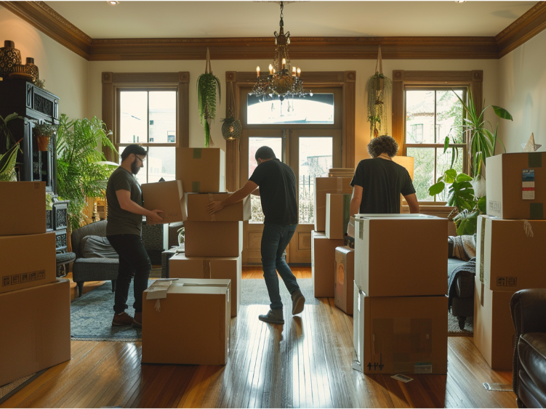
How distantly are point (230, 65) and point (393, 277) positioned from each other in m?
4.36

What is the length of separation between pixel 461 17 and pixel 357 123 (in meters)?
1.72

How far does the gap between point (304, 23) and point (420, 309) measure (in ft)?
13.0

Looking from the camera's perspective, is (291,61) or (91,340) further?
(291,61)

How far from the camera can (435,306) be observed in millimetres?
2309

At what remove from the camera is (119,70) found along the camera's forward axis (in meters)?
5.92

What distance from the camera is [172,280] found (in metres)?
2.81

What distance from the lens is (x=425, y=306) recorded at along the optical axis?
7.58 ft

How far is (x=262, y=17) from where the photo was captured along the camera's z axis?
4.92 meters

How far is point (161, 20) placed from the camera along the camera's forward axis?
511 cm

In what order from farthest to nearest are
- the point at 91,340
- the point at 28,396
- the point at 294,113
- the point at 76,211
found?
the point at 294,113 → the point at 76,211 → the point at 91,340 → the point at 28,396

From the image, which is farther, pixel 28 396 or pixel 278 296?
pixel 278 296

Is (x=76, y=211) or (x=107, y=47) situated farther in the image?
(x=107, y=47)

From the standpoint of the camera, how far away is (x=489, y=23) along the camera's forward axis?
502 cm

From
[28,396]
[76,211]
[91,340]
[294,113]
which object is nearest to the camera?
[28,396]

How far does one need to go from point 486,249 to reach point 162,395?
6.44 feet

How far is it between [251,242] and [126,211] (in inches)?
113

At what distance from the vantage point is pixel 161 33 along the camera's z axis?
5559mm

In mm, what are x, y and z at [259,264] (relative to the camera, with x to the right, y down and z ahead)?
(-174, 821, 5813)

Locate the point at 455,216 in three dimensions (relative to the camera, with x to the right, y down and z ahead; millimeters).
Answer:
(2280, 146, 5240)

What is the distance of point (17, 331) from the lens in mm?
2299

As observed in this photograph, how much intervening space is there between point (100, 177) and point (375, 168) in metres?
3.40

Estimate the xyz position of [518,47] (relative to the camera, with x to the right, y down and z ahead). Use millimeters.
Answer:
(2988, -1909, 5070)
